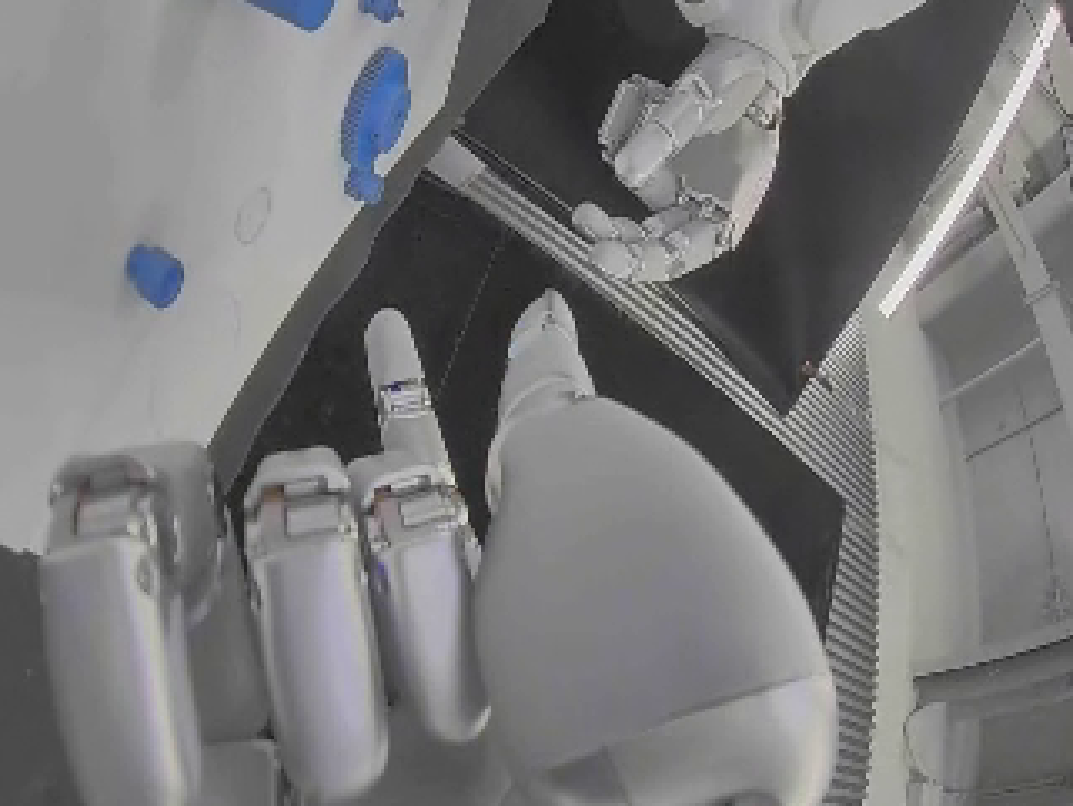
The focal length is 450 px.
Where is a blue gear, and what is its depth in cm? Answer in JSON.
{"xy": [379, 102], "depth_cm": 22.4}
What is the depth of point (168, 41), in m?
0.080
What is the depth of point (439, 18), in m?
0.280
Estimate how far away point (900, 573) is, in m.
1.373
